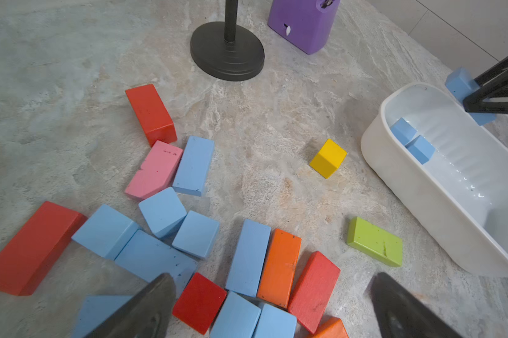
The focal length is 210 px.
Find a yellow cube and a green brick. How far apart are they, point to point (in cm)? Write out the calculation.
Yellow cube: pixel (329, 159), depth ~ 24.2 cm
Green brick: pixel (376, 242), depth ~ 22.4 cm
Offset in the image plane ~ 9.7 cm
Depth offset = 24.2 - 22.4 = 1.8 cm
Distance = sqrt(offset in the image plane**2 + depth offset**2) = sqrt(9.7**2 + 1.8**2) = 9.9 cm
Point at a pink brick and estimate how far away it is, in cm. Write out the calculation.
Position in the image: (152, 179)
Opposite edges: (142, 163), (171, 181)
Span in pixels = sqrt((171 - 142)**2 + (181 - 163)**2) = 34 px
Actual span ~ 3.2 cm
Distance from the camera = focal length * actual span / span in pixels = 210 * 3.2 / 34 = 19.8 cm
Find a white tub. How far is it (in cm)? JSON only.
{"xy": [485, 206], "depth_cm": 30.9}
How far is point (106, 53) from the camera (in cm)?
26.7
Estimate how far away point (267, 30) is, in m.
0.375
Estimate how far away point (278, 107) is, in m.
0.297
